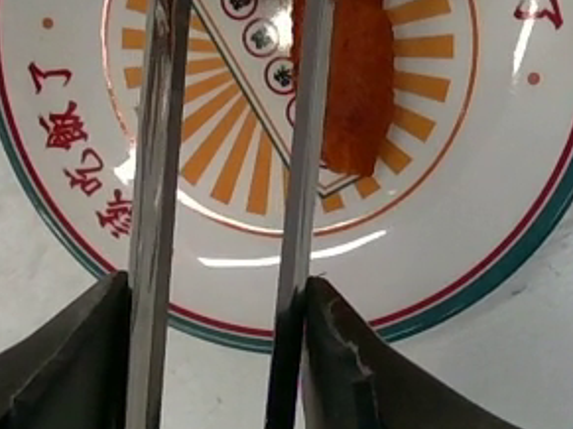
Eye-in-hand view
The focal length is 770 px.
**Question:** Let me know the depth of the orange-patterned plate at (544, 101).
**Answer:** Approximately 22.9 centimeters.

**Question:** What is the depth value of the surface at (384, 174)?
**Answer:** I'd say 25.4 centimeters.

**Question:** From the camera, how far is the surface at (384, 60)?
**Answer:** 23.0 centimeters, roughly.

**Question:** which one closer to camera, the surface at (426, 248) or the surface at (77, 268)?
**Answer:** The surface at (426, 248), it seems.

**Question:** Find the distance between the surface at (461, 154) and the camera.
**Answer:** It's 24.5 centimeters away.

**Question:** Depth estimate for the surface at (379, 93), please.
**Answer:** Maybe 23.3 centimeters.

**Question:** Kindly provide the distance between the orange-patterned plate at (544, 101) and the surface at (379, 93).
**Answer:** Straight line: 4.8 centimeters.

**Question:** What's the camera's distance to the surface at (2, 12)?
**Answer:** Looks like 25.5 centimeters.

